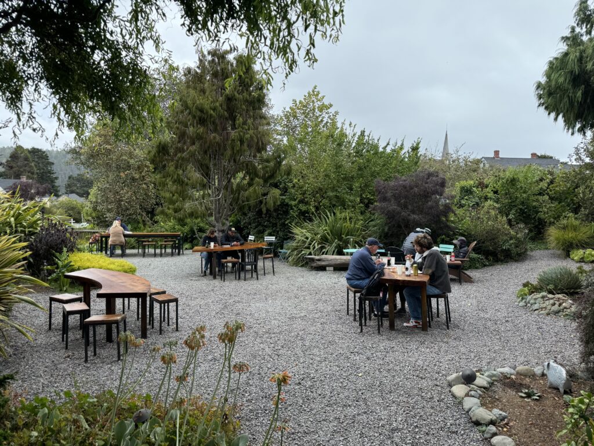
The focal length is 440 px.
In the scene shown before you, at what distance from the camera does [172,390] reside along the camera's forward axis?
388cm

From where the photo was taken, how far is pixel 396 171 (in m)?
15.1

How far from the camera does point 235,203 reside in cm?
1345

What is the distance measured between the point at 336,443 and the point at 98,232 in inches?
752

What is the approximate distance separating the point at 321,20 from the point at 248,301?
19.9 feet

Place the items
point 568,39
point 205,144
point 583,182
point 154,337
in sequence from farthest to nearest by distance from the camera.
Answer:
point 568,39 → point 583,182 → point 205,144 → point 154,337

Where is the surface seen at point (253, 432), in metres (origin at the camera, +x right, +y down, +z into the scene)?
(-0.33, 1.59, 3.34)

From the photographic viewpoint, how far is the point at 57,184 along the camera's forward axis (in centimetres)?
5434

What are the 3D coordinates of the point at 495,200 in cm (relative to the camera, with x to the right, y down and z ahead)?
(764, -86, 1694)

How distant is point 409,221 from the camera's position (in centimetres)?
1242

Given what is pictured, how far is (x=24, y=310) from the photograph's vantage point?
7.11 metres

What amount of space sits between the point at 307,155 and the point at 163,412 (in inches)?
536

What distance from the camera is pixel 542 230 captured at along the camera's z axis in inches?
679

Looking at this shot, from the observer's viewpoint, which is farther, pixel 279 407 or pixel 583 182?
pixel 583 182

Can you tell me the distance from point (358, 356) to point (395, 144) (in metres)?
12.3

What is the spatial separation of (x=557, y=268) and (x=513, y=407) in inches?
225

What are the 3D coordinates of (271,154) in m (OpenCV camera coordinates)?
(-0.77, -2.04, 13.12)

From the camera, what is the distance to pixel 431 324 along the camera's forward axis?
6.70m

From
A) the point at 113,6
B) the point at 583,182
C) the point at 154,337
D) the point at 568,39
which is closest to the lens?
the point at 113,6

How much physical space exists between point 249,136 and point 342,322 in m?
6.78

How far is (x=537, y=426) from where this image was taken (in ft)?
11.2

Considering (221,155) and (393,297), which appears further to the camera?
(221,155)
